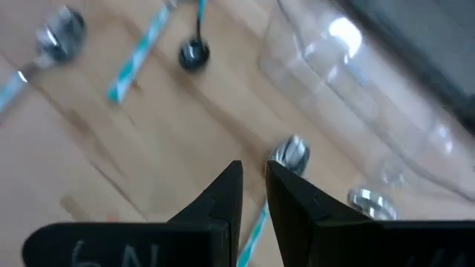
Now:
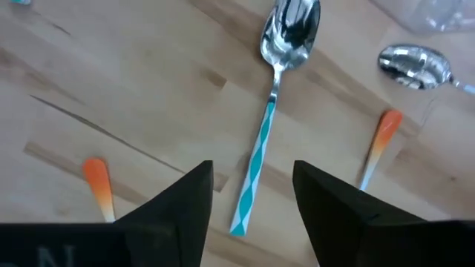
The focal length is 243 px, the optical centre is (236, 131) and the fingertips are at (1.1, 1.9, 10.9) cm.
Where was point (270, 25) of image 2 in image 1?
[274, 156]
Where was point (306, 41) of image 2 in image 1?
[296, 170]
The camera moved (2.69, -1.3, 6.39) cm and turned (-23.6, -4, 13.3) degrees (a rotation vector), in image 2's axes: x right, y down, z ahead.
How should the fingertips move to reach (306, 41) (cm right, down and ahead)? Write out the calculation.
Same point in image 1: (296, 170)
Lens distortion: small, but there's too little parallax to triangulate reliably
Estimated depth ≈ 17.5 cm
Right of the camera = (x − centre x) × depth ÷ focal length = (306 − 236) × 17.5 ÷ 243 = 5.0 cm
Down from the camera = (y − centre y) × depth ÷ focal length = (41 − 131) × 17.5 ÷ 243 = -6.5 cm
From the fingertips = (right, down, depth) − fingertips = (5.0, -6.5, 17.5) − (1.1, 1.9, 10.9) = (3.9, -8.4, 6.6) cm
Between the fingers? no
